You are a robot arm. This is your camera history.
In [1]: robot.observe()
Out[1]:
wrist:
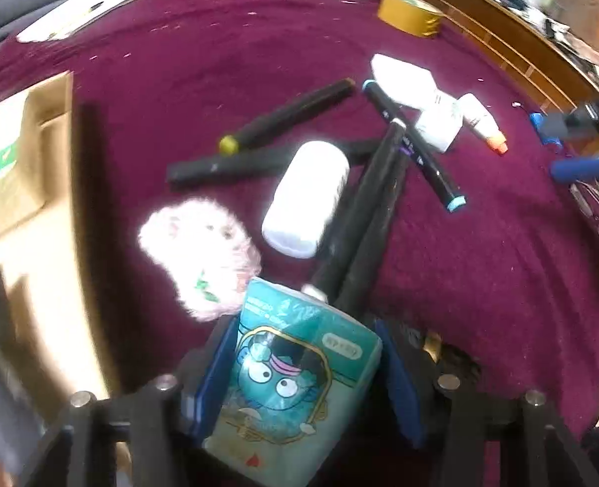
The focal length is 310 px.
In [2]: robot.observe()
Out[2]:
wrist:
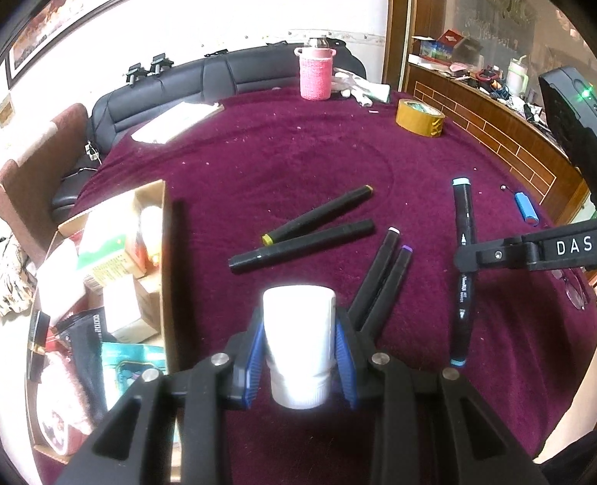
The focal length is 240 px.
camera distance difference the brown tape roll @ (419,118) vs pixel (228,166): 6.7 centimetres.
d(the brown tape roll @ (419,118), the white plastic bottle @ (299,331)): 48.3 centimetres.
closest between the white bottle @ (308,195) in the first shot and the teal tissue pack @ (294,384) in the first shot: The teal tissue pack.
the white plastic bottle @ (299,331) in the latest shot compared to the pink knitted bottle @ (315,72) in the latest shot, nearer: The white plastic bottle.
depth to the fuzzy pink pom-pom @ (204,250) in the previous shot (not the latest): 15.7 centimetres.
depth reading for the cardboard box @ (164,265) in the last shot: 18.1 centimetres.
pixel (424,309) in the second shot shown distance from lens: 17.8 centimetres.
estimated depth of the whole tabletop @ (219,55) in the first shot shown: 25.6 centimetres.
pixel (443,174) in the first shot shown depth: 20.3 centimetres.
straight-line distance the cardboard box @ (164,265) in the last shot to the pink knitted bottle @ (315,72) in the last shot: 53.3 centimetres.
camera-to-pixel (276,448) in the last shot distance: 11.3 centimetres.
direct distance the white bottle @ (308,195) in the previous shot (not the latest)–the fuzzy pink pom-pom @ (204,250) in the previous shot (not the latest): 6.2 centimetres.
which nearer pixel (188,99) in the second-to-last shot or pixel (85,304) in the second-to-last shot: Pixel (85,304) in the second-to-last shot.
